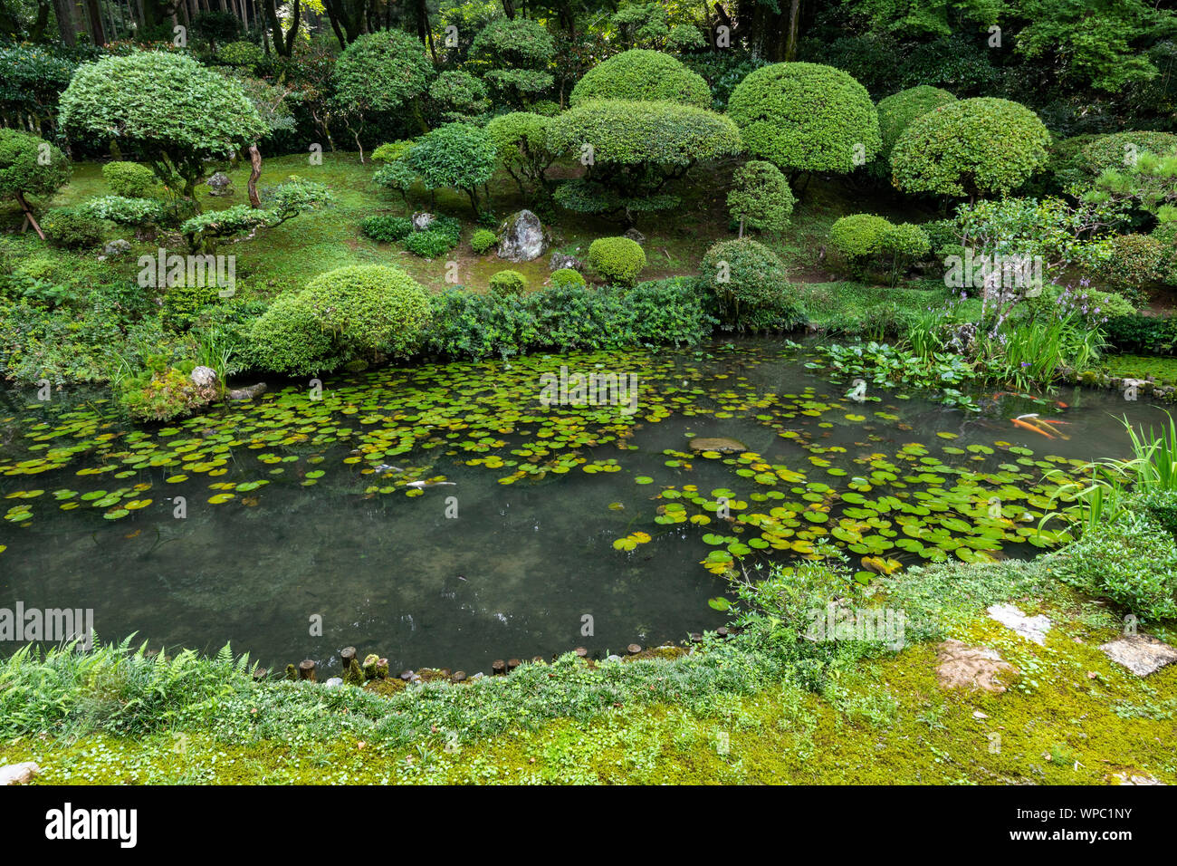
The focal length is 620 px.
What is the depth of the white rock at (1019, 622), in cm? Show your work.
Edges: (988, 607), (1047, 633)
Physical size ≈ 31.4 cm
Apparent size = √((1047 - 988)² + (633 - 607)²) = 64 px
Depth = focal length × physical size / apparent size = 620 × 31.4 / 64 = 304.2 cm
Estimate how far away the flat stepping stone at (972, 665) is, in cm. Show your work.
Edges: (939, 661), (1017, 671)
Physical size ≈ 33.8 cm
Apparent size = √((1017 - 939)² + (671 - 661)²) = 79 px
Depth = focal length × physical size / apparent size = 620 × 33.8 / 79 = 265.3 cm
